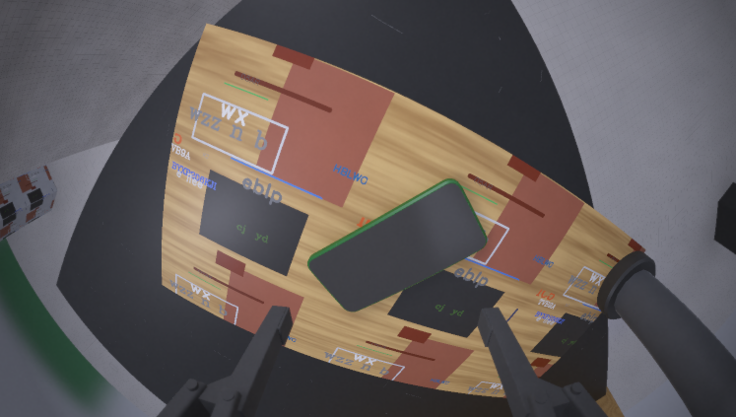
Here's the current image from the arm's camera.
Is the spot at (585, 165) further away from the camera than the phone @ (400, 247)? yep
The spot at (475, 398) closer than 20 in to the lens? yep
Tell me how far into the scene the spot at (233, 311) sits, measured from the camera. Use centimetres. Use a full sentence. The spot at (233, 311) sits 27.4 cm from the camera.
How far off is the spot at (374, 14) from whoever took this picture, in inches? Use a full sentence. The spot at (374, 14) appears at a camera distance of 6.6 in.
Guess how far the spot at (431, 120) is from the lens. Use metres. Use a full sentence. The distance between the lens and the spot at (431, 120) is 0.193 m.
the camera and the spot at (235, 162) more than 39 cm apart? nope
